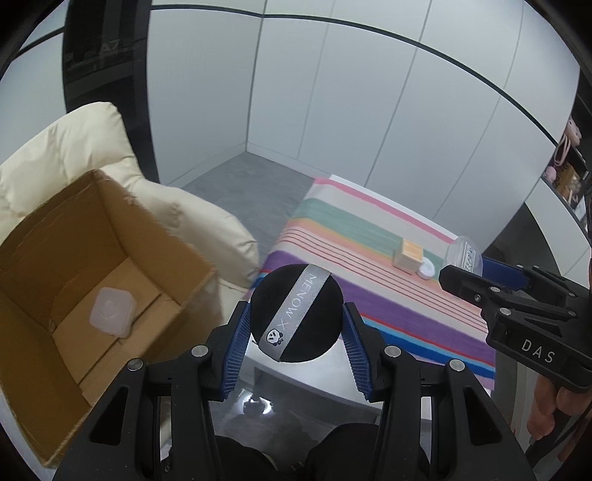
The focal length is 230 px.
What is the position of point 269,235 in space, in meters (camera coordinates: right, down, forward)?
(-0.118, -0.068, 1.074)

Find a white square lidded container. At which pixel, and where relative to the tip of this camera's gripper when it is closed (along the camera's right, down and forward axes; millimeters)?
(111, 313), offset (-308, 72, 151)

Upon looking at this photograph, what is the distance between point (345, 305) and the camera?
116 mm

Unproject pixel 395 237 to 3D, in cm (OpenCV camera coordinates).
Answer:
(24.6, -3.0, 51.2)

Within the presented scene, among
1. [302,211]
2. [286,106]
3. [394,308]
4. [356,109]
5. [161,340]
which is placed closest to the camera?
[161,340]

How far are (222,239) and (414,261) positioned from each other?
368 mm

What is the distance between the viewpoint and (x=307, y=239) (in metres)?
0.454

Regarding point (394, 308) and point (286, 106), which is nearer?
point (394, 308)

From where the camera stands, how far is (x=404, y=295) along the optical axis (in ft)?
1.330

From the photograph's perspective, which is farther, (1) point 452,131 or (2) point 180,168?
(2) point 180,168

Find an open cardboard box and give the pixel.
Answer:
[44,259]

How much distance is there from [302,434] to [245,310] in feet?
2.386

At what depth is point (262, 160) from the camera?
1509 mm

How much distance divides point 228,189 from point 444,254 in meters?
1.131

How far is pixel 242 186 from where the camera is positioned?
4.216 ft

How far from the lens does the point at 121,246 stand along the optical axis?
0.361 meters

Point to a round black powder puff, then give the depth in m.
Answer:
(285, 315), 0.112 m

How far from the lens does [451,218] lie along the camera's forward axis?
111.8 cm

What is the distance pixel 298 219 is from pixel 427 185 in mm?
997

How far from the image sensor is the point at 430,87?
28.86 inches
